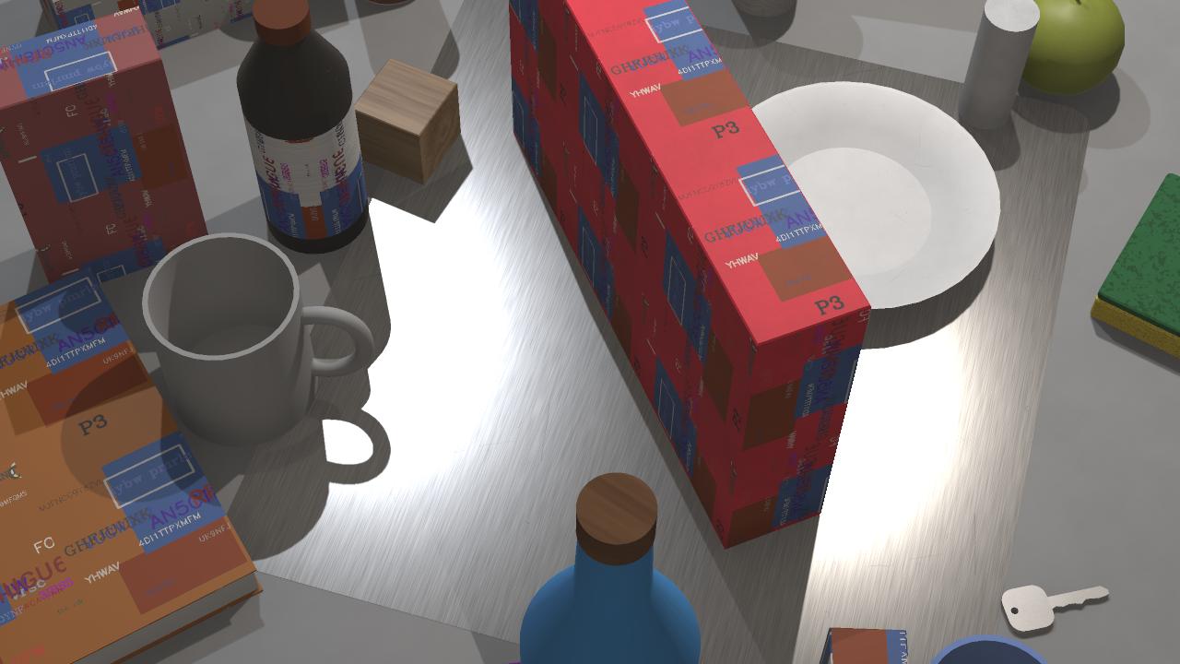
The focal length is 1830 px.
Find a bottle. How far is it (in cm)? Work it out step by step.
Position in the image: (302, 131)
Endpoints: (247, 133), (355, 117)
Size in pixels = sqrt((355 - 247)^2 + (133 - 117)^2) = 109 px
Real size: about 6.1 cm
Depth = focal length * real size / size in pixels = 1830 * 6.1 / 109 = 102.4 cm
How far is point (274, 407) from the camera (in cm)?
101.0
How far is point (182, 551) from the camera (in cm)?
96.6
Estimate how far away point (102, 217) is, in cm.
104.8
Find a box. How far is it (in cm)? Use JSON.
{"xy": [96, 148], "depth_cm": 100.3}
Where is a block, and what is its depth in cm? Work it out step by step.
Position in the image: (407, 120)
Endpoints: (387, 169), (426, 71)
Size in pixels = sqrt((426 - 387)^2 + (169 - 71)^2) = 105 px
Real size: about 6.5 cm
Depth = focal length * real size / size in pixels = 1830 * 6.5 / 105 = 113.3 cm
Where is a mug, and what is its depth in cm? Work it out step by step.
Position in the image: (234, 315)
Endpoints: (169, 252), (307, 411)
Size in pixels = sqrt((307 - 169)^2 + (411 - 252)^2) = 211 px
Real size: about 11.8 cm
Depth = focal length * real size / size in pixels = 1830 * 11.8 / 211 = 102.3 cm
